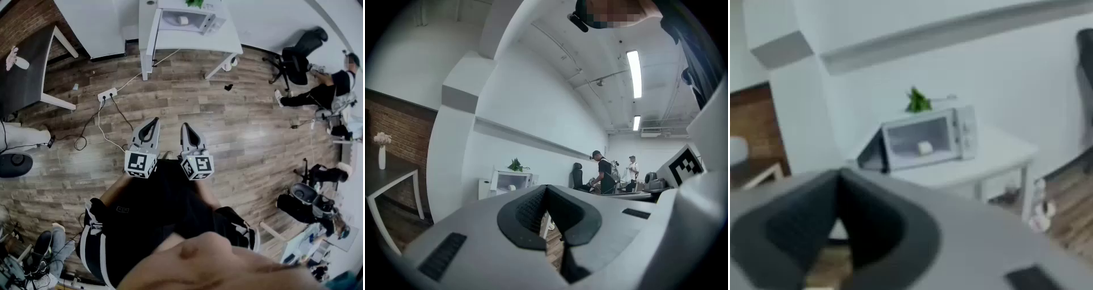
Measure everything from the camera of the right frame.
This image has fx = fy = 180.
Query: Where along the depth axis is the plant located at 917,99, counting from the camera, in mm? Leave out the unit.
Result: 849
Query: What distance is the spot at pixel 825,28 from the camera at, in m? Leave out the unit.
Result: 0.816
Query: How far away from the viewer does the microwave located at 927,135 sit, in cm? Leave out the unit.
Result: 93.2
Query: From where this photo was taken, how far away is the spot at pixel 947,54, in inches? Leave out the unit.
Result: 44.2
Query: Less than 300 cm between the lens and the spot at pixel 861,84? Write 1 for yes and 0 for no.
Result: 1
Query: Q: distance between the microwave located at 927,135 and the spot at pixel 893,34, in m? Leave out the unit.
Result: 0.617
